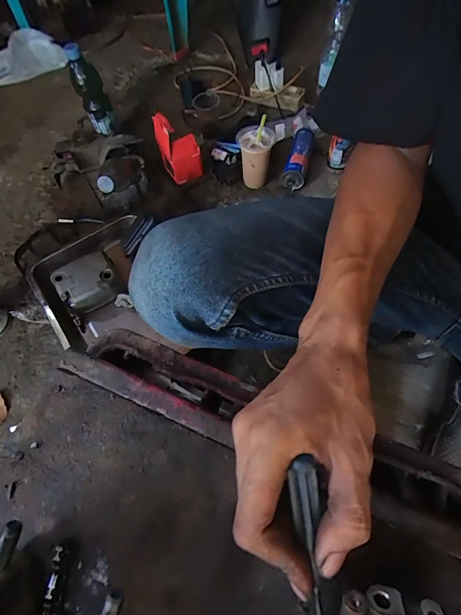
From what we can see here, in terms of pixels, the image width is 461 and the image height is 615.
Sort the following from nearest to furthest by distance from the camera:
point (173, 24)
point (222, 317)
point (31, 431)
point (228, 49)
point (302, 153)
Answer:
point (222, 317), point (31, 431), point (302, 153), point (173, 24), point (228, 49)

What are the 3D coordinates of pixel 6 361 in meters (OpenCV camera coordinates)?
(-0.433, 0.104, 0.648)

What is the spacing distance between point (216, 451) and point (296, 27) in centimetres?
138.2

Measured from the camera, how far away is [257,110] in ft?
3.129

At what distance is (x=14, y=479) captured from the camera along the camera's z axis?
29.1cm

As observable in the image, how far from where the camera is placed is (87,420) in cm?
30.7

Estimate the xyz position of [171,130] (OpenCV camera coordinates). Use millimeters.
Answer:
(-126, -377, 713)

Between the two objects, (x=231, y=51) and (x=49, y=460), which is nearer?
(x=49, y=460)

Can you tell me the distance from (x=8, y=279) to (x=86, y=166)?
313mm

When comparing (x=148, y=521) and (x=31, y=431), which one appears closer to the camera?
(x=148, y=521)

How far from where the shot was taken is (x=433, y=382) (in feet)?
1.898

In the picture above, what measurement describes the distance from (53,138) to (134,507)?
1.014m

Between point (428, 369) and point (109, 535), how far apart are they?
55.3 centimetres

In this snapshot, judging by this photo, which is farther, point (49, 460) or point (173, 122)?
point (173, 122)

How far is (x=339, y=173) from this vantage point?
80.7 centimetres

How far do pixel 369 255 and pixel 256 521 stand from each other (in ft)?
0.699

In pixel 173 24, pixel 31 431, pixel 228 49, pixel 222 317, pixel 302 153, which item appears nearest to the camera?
pixel 222 317

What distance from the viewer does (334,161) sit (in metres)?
0.778

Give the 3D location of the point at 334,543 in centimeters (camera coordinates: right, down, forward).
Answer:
(5.4, 12.3, 17.5)

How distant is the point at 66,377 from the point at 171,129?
1.937 feet

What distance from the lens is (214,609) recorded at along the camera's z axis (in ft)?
0.806

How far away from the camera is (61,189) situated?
31.79 inches

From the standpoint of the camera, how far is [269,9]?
3.227ft
